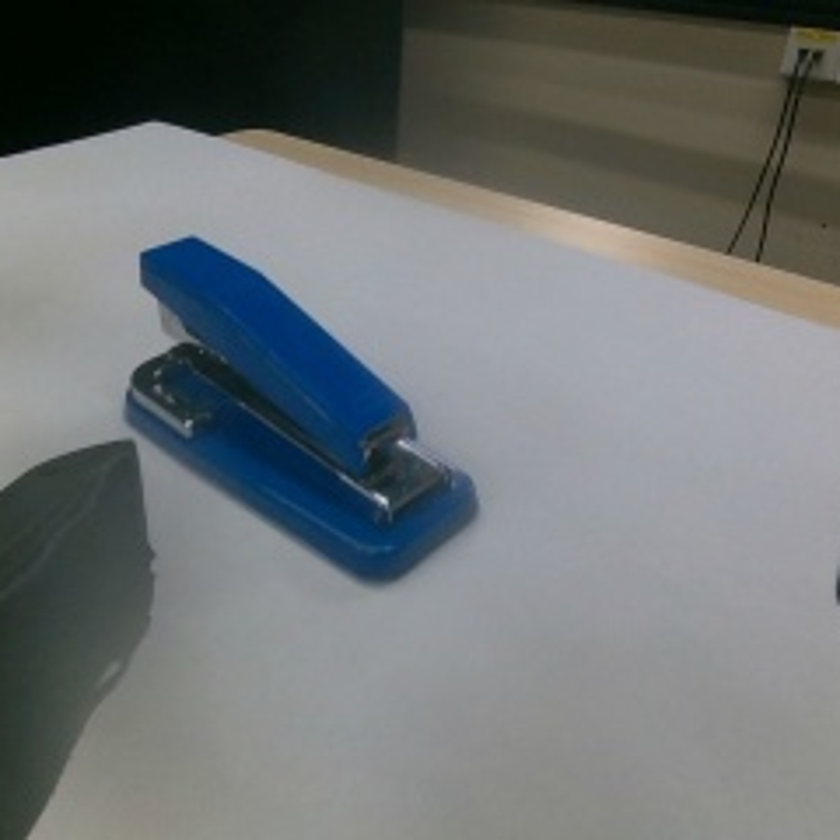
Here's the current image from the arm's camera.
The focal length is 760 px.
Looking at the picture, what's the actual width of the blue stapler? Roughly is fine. Best guess: 0.06m.
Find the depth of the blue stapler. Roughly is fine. I'd estimate 0.24m.
